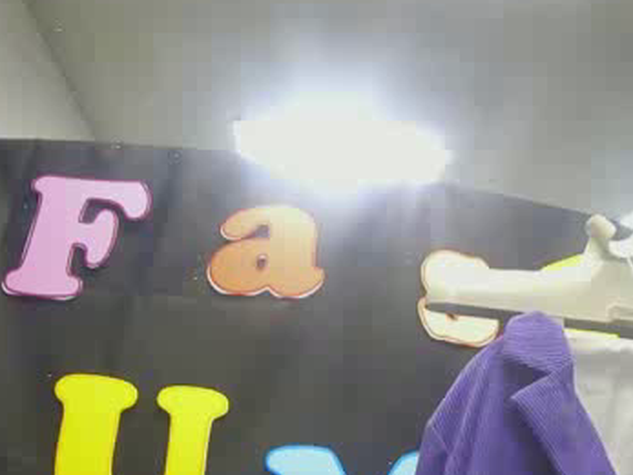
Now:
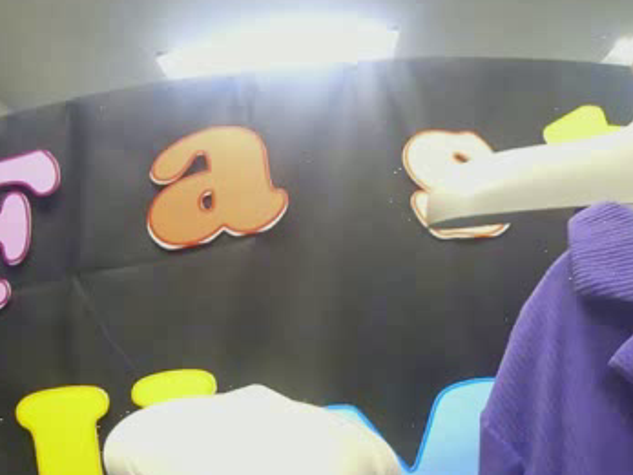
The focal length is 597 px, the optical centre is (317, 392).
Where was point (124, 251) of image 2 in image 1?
[184, 284]
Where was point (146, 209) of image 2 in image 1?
[210, 255]
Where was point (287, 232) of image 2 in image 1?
[316, 304]
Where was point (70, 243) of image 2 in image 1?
[141, 265]
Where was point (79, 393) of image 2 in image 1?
[113, 385]
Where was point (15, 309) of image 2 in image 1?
[80, 303]
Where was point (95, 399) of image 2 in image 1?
[126, 393]
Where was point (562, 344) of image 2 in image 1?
[483, 391]
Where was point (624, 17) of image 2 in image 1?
out of view
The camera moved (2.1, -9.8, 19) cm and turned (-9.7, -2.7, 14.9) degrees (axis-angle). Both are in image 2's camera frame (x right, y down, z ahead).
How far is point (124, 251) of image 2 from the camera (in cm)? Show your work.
Match in image 1: (184, 284)
Lens distortion: too large to triangulate
Estimated depth ≈ 87.9 cm
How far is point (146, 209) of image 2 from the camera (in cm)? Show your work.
Match in image 1: (210, 255)
Lens distortion: too large to triangulate
Estimated depth ≈ 89.3 cm
